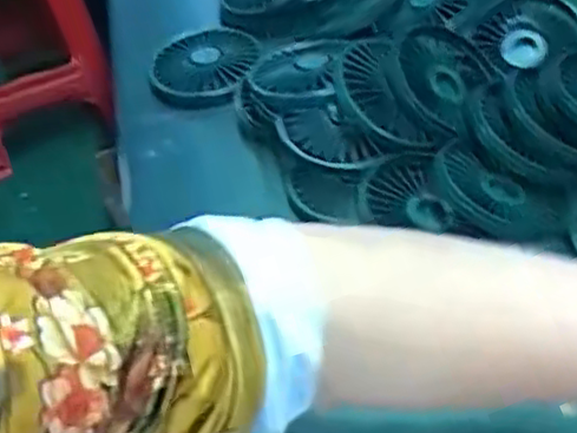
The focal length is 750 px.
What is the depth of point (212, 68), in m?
0.570
